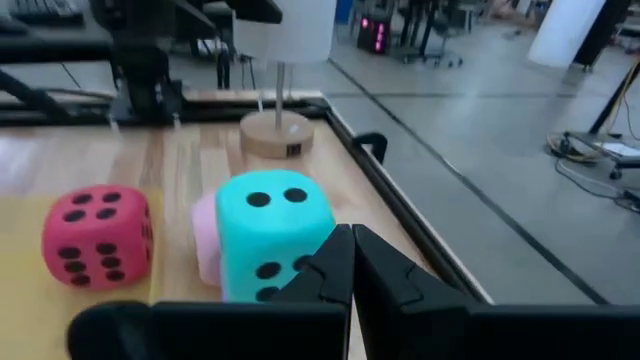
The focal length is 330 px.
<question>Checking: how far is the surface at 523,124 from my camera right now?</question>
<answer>Looking through the camera, the surface at 523,124 is about 313 cm away.</answer>
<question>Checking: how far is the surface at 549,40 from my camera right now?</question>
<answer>Looking through the camera, the surface at 549,40 is about 445 cm away.</answer>
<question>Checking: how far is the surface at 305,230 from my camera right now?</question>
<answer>Looking through the camera, the surface at 305,230 is about 21 cm away.</answer>
